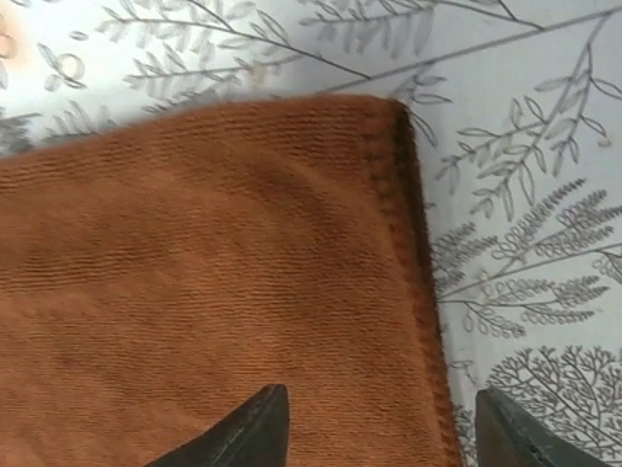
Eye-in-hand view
how much do we shift the wrist sideways to center the fingers on the brown towel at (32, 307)
Answer: 11.0 centimetres left
Along the approach axis only, how far from the fingertips to the brown towel?
Answer: 4.7 centimetres
